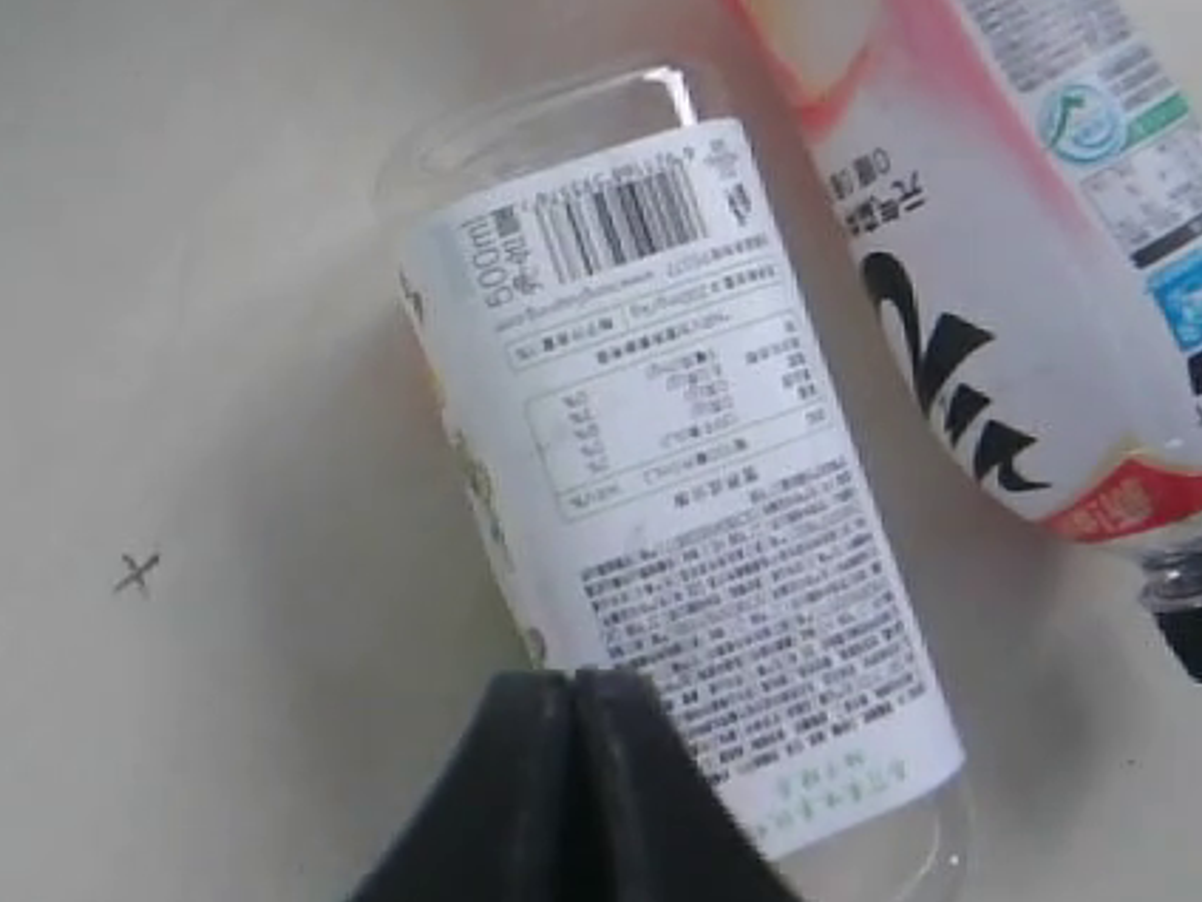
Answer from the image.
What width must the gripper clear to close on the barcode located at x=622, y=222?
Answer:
1.2 centimeters
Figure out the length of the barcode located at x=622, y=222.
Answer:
2.5 centimeters
